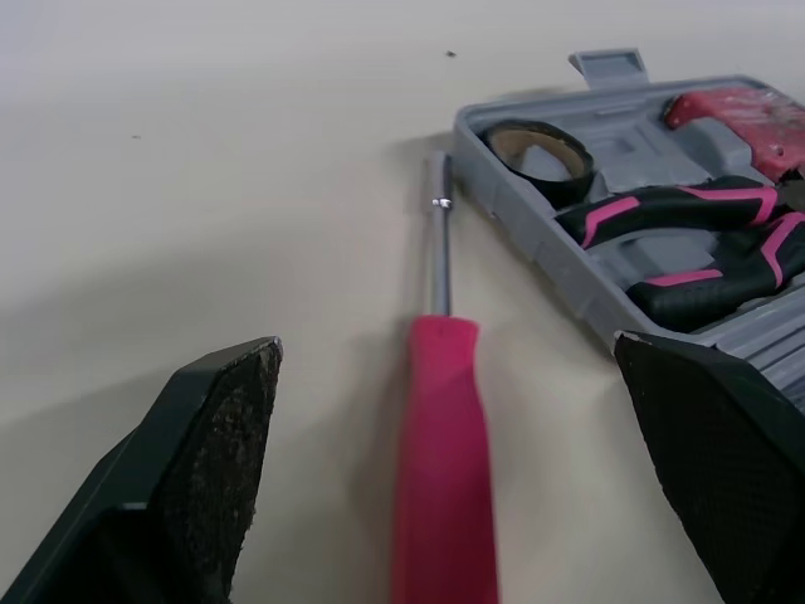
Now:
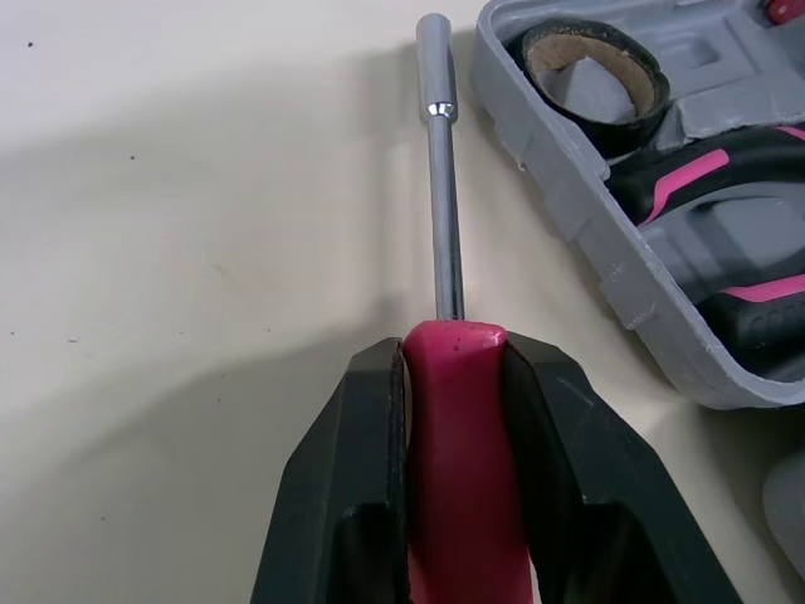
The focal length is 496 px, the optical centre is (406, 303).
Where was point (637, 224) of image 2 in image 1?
[577, 243]
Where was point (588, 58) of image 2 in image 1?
[535, 146]
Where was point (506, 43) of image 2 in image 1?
[476, 132]
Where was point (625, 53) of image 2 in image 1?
[561, 141]
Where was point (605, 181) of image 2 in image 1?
[552, 217]
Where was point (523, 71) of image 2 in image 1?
[489, 148]
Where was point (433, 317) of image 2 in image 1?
[427, 314]
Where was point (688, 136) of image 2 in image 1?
[610, 192]
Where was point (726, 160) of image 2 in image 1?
[637, 203]
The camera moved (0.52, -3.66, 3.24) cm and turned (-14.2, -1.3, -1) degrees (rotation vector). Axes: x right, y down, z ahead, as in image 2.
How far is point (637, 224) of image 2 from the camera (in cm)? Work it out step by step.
Match in image 1: (577, 243)
Lens distortion: small
Without the rotation = (577, 243) rotated by (14.2, 1.3, 1) degrees = (603, 114)
Shift in y = 114 − 224 = -110 px
Pixels from centre = 114 − 303 = -189 px
Depth = (focal length × move down − pixels from centre × move ahead) ÷ shift = (496 × (-3.66) − (-189) × 3.24) ÷ (-110) = (-1815.36 − (-612.36)) ÷ (-110) = -1203 ÷ (-110) = 10.9 cm
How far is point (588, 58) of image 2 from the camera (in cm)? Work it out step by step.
Match in image 1: (535, 146)
Lens distortion: small
Without the rotation = (535, 146) rotated by (14.2, 1.3, 1) degrees = (568, -3)
Shift in y = -3 − 58 = -61 px
Pixels from centre = -3 − 303 = -306 px
Depth = (focal length × move down − pixels from centre × move ahead) ÷ shift = (496 × (-3.66) − (-306) × 3.24) ÷ (-61) = (-1815.36 − (-991.44)) ÷ (-61) = -823.92 ÷ (-61) = 13.5 cm
